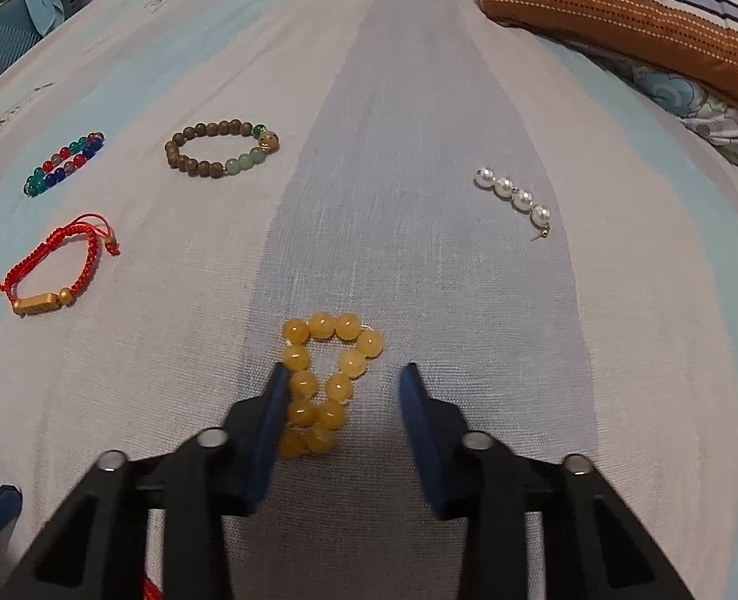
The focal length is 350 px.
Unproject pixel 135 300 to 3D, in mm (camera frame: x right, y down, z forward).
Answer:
(-100, 1, 125)

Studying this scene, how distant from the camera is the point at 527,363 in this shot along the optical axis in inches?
5.06

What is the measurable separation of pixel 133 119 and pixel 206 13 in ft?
1.263

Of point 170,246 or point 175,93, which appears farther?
point 175,93

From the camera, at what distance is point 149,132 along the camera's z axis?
188 millimetres

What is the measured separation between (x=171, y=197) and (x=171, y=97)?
144 millimetres

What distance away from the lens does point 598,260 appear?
15.9 cm

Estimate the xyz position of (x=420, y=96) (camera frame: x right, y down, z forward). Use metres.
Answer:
(0.041, -0.153, 0.229)

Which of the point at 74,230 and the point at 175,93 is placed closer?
the point at 74,230

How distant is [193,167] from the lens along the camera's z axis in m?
0.162

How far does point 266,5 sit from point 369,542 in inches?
25.14

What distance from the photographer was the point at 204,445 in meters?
0.071

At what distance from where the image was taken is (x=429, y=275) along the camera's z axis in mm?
144

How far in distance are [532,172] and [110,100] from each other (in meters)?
0.373

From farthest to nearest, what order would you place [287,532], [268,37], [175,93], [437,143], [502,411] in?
[268,37], [175,93], [437,143], [502,411], [287,532]

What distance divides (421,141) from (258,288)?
134mm

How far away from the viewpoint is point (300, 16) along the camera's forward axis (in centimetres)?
35.4

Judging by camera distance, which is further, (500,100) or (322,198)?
(500,100)

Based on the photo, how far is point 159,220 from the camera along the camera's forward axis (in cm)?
14.7

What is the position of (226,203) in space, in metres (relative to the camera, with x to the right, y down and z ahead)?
(-0.070, -0.047, 0.155)

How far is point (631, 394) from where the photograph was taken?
0.404 ft

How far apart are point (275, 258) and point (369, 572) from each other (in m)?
0.126

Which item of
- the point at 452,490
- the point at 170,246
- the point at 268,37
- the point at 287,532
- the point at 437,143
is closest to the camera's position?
the point at 452,490
